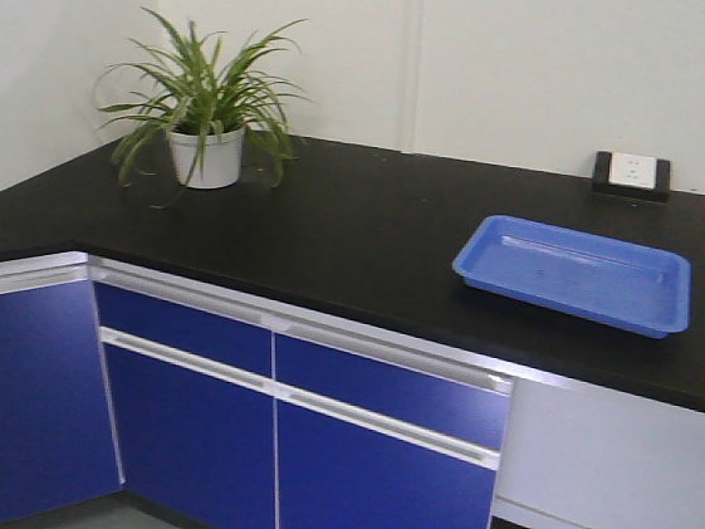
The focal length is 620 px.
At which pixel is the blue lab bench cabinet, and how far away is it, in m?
(28, 385), 1.250 m
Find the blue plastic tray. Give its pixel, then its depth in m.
(644, 290), 0.950 m
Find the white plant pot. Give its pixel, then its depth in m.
(216, 156), 1.495 m
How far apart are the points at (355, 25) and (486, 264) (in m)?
0.71
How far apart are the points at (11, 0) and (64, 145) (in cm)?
35.7
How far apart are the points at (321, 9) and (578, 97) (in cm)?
62.7
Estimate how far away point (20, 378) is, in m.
1.24
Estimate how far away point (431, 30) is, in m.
1.42
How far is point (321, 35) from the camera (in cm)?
151.9
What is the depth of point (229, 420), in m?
1.14
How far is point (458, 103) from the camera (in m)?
1.45
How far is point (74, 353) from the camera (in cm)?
124.4
